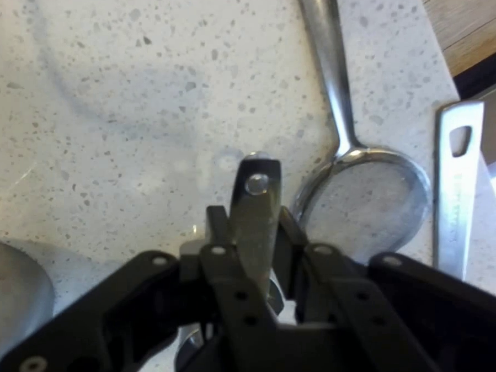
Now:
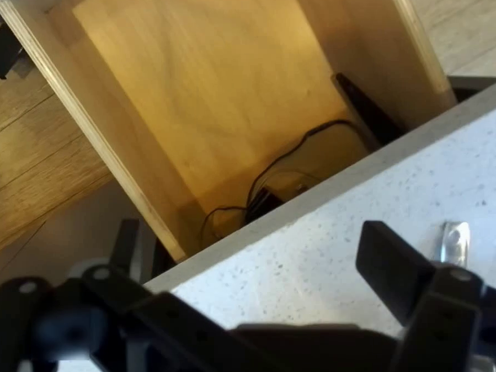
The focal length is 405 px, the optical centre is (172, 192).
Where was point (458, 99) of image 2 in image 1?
out of view
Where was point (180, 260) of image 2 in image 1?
out of view
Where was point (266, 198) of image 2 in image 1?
hidden
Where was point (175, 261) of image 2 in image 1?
out of view
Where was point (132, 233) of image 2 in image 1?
on the gripper
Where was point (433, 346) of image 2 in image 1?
on the gripper
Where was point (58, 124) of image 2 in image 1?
out of view
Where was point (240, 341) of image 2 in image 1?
on the gripper
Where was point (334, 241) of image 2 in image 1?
out of view
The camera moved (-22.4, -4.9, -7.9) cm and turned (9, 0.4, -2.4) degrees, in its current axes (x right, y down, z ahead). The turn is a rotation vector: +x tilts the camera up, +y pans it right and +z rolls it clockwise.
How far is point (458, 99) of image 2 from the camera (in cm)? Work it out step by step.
Match in image 1: out of view, so can't triangulate
Depth ≈ 33.7 cm
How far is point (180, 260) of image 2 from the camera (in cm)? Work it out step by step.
Match in image 1: out of view, so can't triangulate
Depth ≈ 36.0 cm
